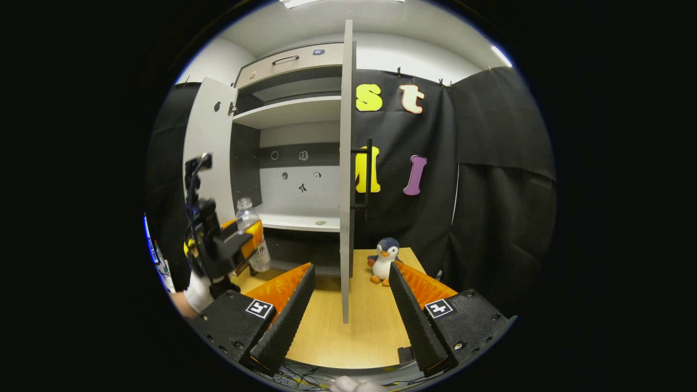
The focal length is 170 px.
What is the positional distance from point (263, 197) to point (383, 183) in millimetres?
631

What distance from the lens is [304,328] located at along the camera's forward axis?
1.213ft

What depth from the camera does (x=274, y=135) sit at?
1.934 feet

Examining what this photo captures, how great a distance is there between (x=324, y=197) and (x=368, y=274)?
425mm

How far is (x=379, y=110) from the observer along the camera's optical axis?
0.754 meters

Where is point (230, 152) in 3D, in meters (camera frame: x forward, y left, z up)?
(0.440, 0.433, 0.236)

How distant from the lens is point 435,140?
2.652ft

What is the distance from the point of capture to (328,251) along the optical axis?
0.648m

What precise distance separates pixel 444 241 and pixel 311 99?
1201 millimetres

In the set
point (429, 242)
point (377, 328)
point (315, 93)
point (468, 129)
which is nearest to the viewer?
point (377, 328)

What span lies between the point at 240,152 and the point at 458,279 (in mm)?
1516

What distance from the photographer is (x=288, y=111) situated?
39.9 centimetres

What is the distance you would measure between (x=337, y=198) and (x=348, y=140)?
462mm

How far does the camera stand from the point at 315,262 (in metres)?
0.574

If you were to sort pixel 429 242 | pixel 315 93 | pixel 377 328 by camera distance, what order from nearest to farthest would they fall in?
pixel 377 328 → pixel 315 93 → pixel 429 242

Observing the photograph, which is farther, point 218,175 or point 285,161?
point 285,161

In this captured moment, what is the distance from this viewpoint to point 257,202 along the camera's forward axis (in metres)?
0.664

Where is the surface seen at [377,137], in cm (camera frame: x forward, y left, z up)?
(81.2, -15.4, 44.4)

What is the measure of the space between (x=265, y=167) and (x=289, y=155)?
135 mm

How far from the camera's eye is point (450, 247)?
3.252 feet

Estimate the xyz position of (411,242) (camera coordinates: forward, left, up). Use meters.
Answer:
(1.028, -0.417, -0.250)

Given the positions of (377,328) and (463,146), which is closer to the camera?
(377,328)

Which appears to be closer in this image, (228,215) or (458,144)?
(228,215)
